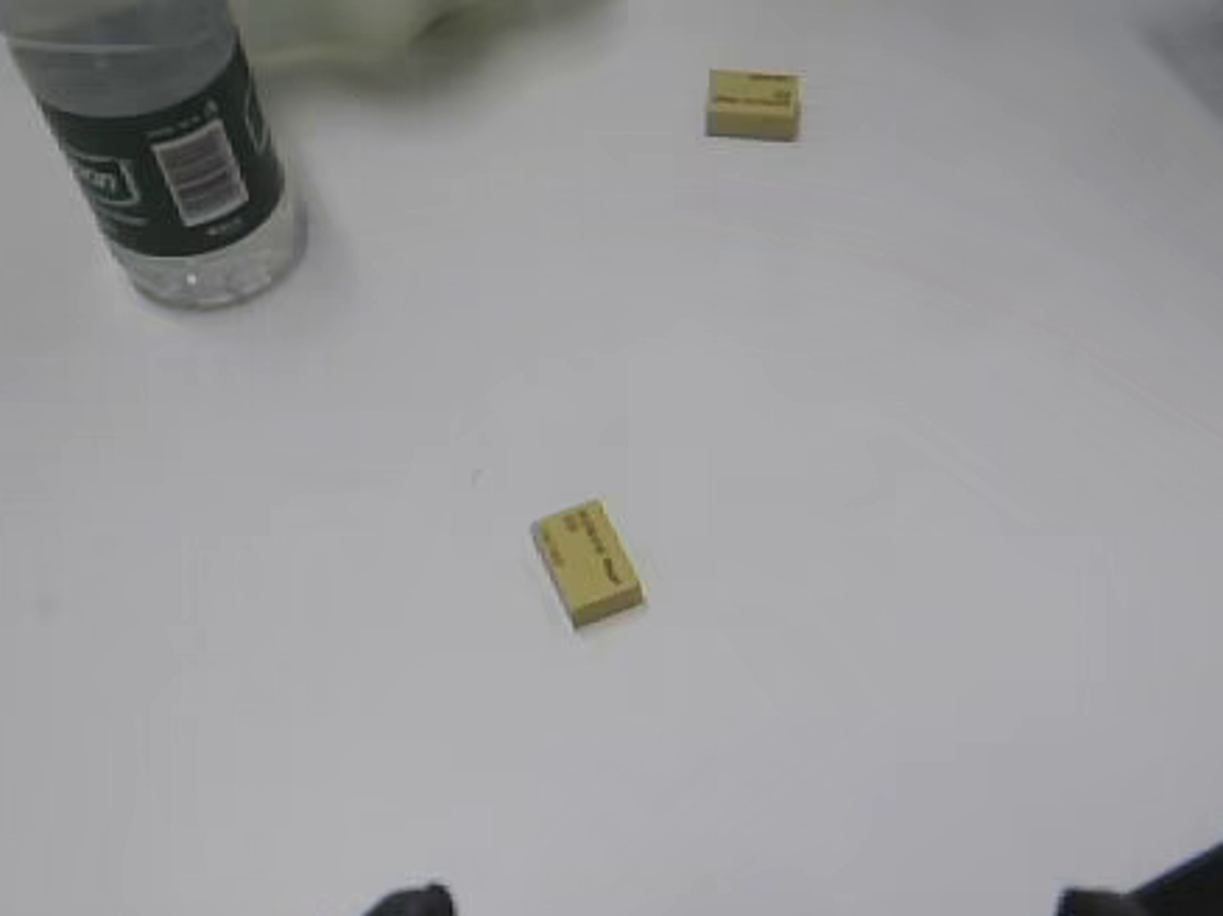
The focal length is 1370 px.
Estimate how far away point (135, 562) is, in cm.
39.3
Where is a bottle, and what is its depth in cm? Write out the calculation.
Location: (154, 143)
Endpoints: (71, 167), (257, 98)
Apparent size = √((257 − 71)² + (167 − 98)²) = 198 px
Actual size ≈ 5.5 cm
Depth = focal length × actual size / apparent size = 1370 × 5.5 / 198 = 38.1 cm
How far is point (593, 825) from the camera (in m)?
0.357
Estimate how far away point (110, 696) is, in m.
0.372
